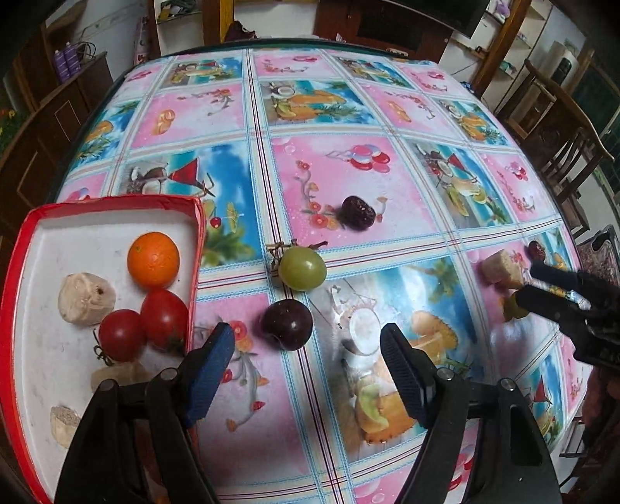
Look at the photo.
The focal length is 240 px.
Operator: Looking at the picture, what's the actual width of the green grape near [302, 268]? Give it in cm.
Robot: 2.8 cm
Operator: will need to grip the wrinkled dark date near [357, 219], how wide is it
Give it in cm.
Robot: 2.6 cm
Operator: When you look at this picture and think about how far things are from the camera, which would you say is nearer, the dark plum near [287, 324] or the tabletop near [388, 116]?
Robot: The dark plum
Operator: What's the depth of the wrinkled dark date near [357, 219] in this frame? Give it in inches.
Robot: 6.4 in
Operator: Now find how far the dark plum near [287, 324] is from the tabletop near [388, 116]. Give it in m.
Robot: 0.271 m
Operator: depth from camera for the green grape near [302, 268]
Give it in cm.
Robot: 13.2 cm
